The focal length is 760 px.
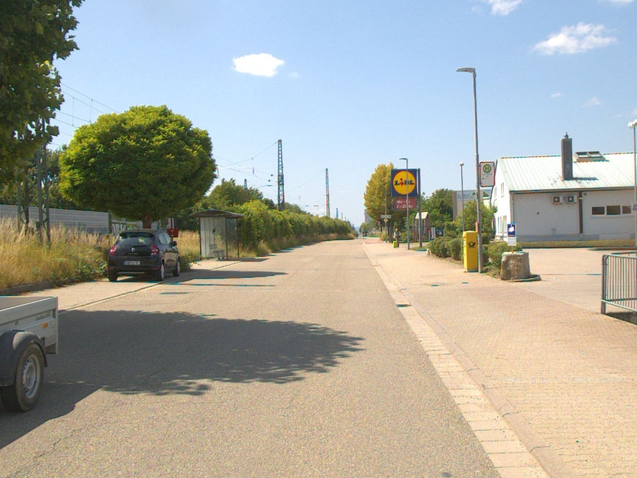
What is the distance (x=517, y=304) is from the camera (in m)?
14.6

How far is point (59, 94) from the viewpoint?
46.8ft

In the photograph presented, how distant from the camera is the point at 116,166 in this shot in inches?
1041

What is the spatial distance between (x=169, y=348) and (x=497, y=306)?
675 cm

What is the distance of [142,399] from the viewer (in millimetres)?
7011

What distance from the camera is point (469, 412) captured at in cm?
641

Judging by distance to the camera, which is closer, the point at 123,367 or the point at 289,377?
the point at 289,377

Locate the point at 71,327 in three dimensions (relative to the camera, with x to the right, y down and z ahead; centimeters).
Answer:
(-260, 89, 818)

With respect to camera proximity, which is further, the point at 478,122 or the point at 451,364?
the point at 478,122

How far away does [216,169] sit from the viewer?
29.8m

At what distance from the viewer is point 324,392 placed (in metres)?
7.29

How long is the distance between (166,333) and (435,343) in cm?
406

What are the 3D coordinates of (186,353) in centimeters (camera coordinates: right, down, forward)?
(-165, 137, 966)

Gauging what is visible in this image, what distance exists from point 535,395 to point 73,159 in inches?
938

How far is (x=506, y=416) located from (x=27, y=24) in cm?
866

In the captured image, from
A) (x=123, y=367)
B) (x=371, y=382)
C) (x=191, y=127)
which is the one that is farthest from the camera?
(x=191, y=127)

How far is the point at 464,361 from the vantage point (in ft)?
28.8

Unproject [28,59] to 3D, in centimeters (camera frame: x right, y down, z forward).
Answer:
(-502, -297, 1342)

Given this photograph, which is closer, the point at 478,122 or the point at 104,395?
the point at 104,395

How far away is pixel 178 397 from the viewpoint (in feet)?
23.6

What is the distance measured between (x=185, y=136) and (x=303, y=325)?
17216mm

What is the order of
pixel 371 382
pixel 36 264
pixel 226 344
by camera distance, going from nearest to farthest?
pixel 371 382 < pixel 226 344 < pixel 36 264

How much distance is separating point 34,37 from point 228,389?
7.42 m
